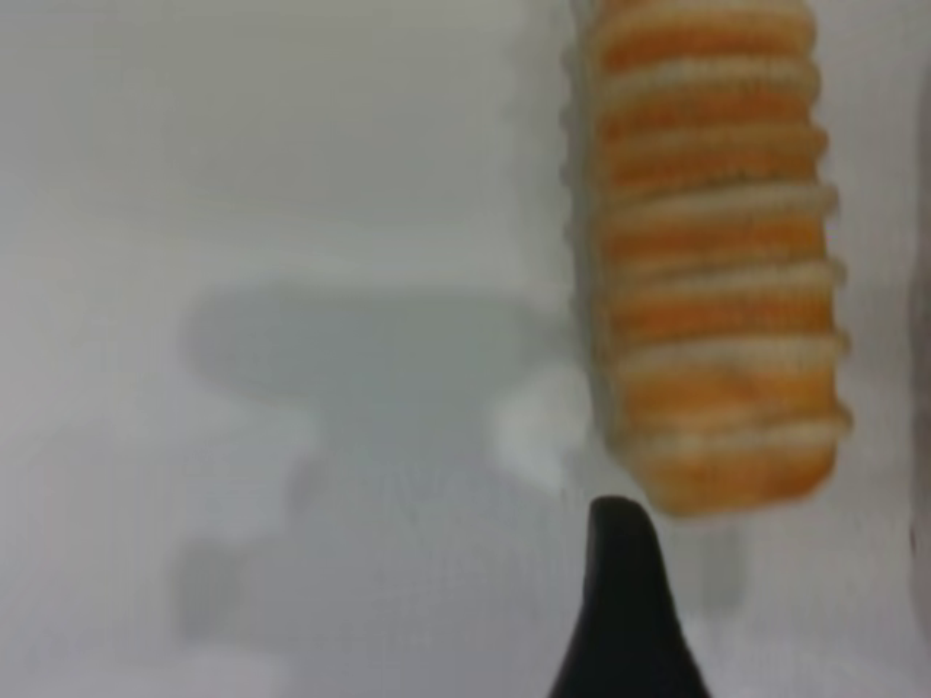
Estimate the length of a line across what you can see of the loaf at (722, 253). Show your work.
True span ≈ 6.5 cm
Edges: (577, 261), (825, 248)
Span in the image = sqrt((825 - 577)^2 + (261 - 248)^2) = 248 px
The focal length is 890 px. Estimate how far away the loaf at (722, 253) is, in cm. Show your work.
Depth = focal length * true span / span in the image = 890 * 6.5 / 248 = 23.3 cm
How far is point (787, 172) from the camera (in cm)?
22.2
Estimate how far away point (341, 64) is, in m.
0.247
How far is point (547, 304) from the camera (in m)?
0.251
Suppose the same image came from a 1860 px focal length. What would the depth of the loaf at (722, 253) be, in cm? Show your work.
Depth = focal length * true span / span in the image = 1860 * 6.5 / 248 = 48.8 cm
